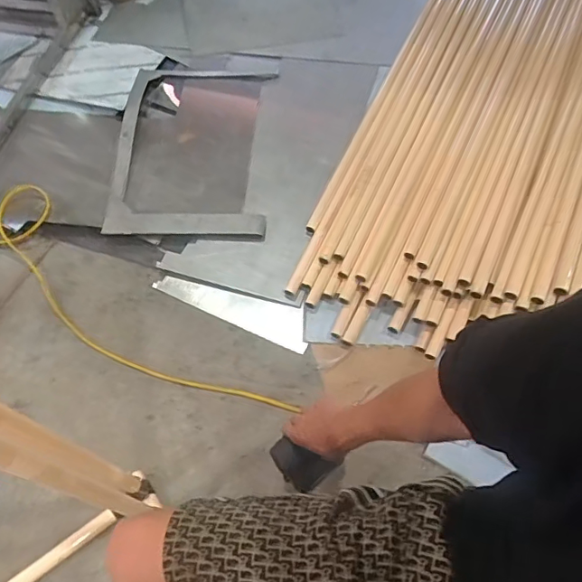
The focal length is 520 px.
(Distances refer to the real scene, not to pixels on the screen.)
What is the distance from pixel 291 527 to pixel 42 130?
211.3 centimetres

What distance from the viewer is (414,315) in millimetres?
1128

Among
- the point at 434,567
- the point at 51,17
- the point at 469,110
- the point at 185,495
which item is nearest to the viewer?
the point at 434,567

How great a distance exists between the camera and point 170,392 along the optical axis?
1.105m

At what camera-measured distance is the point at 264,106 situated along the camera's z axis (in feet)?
5.176

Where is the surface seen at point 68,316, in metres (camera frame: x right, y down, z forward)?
(-0.517, 0.060, 1.208)

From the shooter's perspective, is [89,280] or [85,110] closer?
[89,280]

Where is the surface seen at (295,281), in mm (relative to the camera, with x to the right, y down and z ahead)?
(11, -22, 1183)

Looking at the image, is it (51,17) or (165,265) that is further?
(51,17)

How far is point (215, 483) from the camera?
3.314 ft

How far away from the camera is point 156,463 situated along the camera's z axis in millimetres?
1029

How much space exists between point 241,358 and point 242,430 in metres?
0.158

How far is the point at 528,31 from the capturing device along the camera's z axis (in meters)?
1.554

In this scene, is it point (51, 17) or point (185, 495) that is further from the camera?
point (51, 17)

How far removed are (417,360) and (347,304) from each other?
191mm

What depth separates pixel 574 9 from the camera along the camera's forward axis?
1565 millimetres

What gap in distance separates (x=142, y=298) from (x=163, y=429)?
31.9 centimetres

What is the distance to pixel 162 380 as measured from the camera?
1.118 m

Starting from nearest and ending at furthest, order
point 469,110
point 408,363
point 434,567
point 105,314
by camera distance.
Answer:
1. point 434,567
2. point 408,363
3. point 105,314
4. point 469,110

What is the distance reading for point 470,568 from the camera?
16.85 inches

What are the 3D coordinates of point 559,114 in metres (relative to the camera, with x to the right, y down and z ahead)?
(0.703, -0.462, 1.360)

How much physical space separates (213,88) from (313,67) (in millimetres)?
301

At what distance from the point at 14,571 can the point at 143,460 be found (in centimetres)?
30.0
